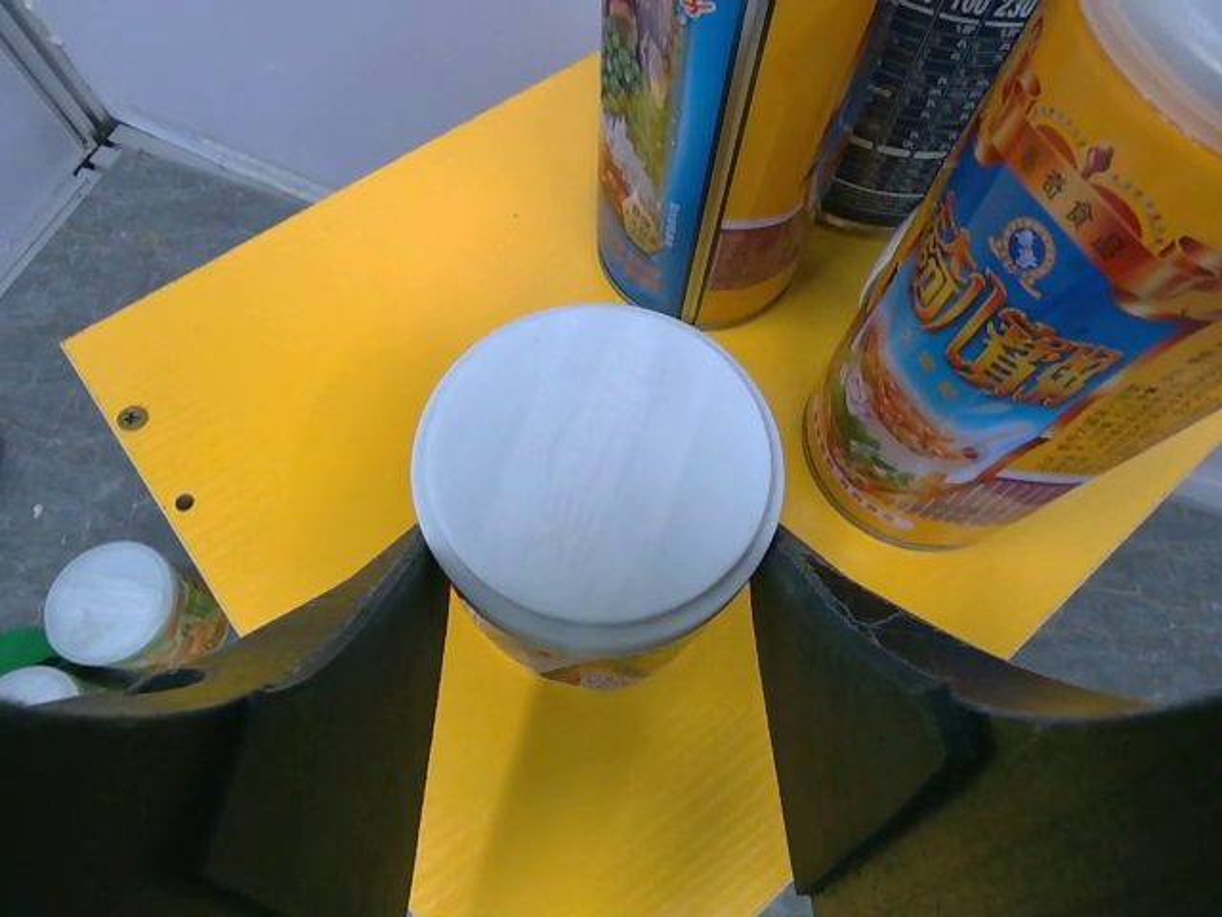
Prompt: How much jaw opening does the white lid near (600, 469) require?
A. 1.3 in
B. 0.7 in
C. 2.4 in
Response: C

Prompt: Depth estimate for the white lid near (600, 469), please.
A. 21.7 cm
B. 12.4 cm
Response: B

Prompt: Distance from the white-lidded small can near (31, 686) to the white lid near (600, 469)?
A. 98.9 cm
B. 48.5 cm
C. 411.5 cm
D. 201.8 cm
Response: B

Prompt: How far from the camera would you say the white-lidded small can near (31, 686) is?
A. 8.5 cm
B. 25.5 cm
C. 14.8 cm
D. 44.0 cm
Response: D

